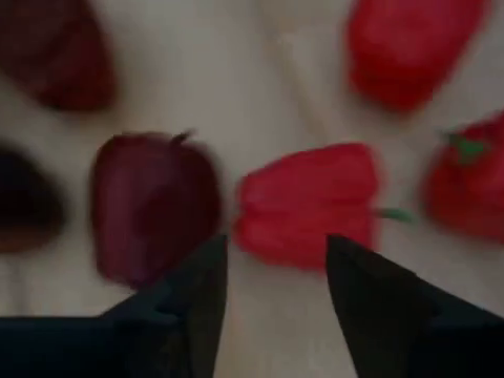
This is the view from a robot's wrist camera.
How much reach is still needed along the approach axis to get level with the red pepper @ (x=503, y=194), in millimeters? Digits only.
60
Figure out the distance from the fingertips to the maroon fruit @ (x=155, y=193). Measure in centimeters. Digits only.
7.5
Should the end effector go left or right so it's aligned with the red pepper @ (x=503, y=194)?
right
